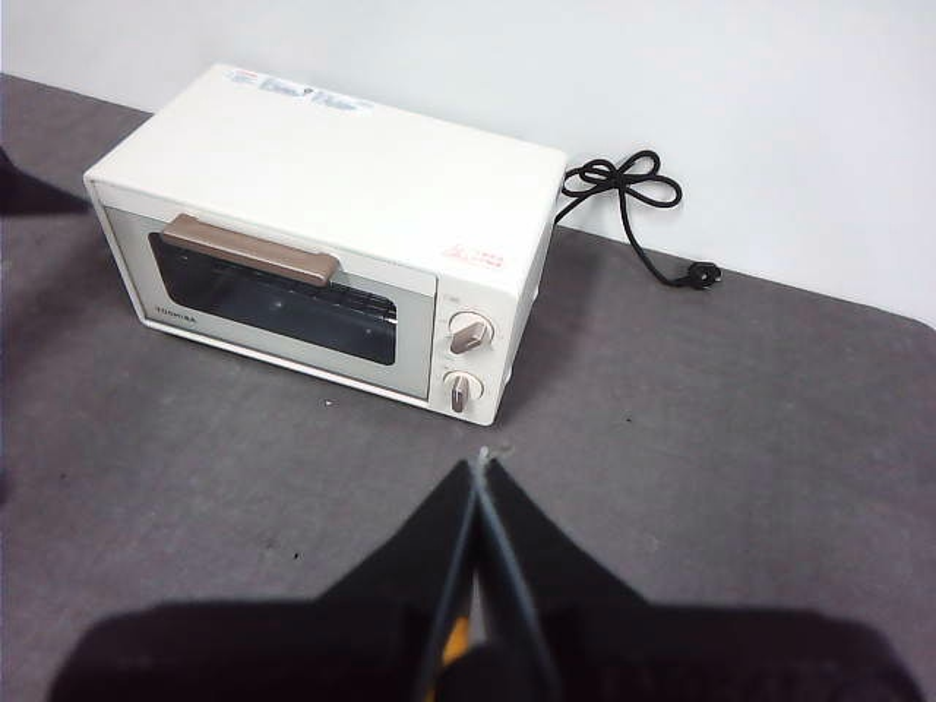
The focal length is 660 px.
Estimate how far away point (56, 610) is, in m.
0.497
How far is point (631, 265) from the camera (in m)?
0.851
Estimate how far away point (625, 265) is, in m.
0.849
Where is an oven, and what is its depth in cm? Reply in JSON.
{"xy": [353, 161], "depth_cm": 57.8}
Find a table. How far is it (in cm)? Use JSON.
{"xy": [704, 423], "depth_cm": 69.3}
